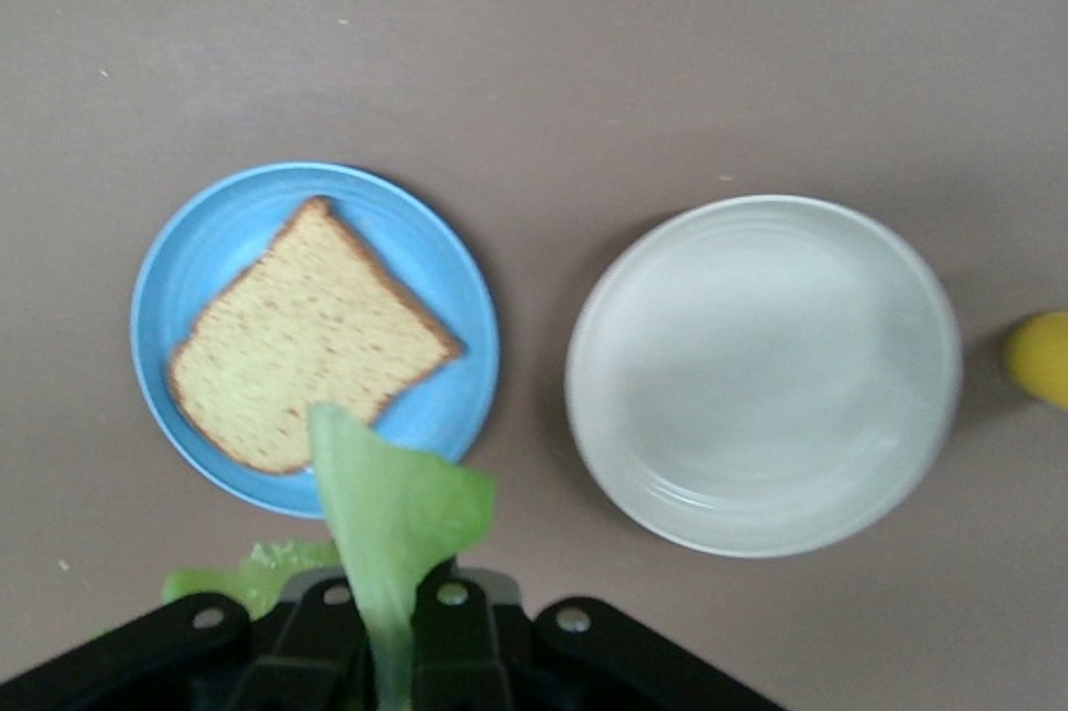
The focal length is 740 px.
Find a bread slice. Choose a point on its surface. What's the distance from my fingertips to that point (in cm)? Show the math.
Where the fingertips would meet: pixel (417, 541), depth: about 16.4 cm
Bread slice: pixel (315, 327), depth: about 39.6 cm
Forward = object depth - fingertip depth = 39.6 - 16.4 = 23.2 cm
Right of the fingertips: about -7.0 cm
Down from the fingertips: about -3.1 cm
Distance = sqrt(forward^2 + right^2 + down^2) = sqrt(23.2^2 + (-7.0)^2 + (-3.1)^2) = 24.4 cm
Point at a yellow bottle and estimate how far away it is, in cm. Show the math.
Location: (1036, 347)
Edge pixels: (1036, 315), (1036, 397)
Apparent size = 397 - 315 = 82 px
Real size: about 4.3 cm
Depth = focal length * real size / apparent size = 740 * 4.3 / 82 = 38.8 cm
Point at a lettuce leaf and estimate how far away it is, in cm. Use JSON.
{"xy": [405, 509], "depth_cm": 13.6}
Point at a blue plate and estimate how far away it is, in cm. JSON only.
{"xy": [226, 224], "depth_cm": 40.0}
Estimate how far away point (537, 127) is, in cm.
38.9
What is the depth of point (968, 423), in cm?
40.4
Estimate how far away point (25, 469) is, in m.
0.45
